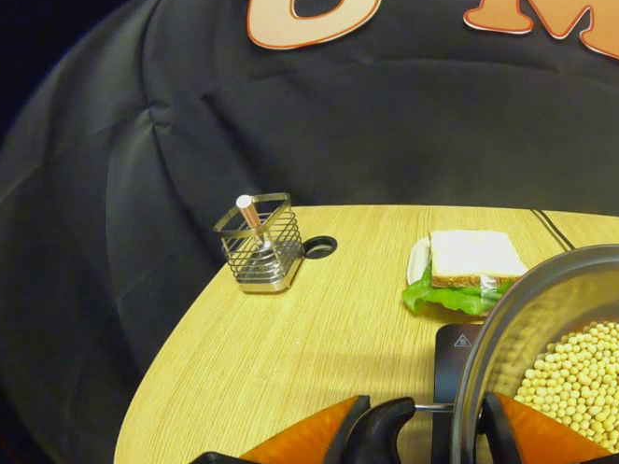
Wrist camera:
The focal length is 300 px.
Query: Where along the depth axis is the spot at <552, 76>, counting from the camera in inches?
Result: 11.9 inches.
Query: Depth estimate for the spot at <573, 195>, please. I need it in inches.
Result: 15.8 inches.
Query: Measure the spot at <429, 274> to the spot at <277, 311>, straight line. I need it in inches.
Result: 8.0 inches.
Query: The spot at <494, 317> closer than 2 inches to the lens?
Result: No.
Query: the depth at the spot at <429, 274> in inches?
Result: 13.3 inches.
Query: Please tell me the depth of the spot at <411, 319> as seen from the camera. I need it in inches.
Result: 12.1 inches.
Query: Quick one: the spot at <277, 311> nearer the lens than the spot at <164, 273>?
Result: Yes.
